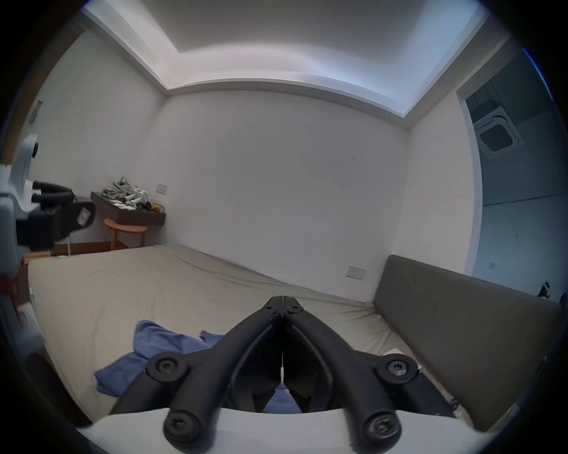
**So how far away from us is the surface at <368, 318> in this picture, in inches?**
That's 40.2 inches.

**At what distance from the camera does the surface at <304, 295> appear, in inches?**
48.7 inches, roughly.

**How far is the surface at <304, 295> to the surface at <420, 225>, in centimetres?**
It's about 106.4 centimetres.

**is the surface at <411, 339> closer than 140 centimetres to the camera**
Yes

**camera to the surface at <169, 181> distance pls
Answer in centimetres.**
155.4 centimetres or so.

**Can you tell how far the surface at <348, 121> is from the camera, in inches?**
Estimated at 54.6 inches.

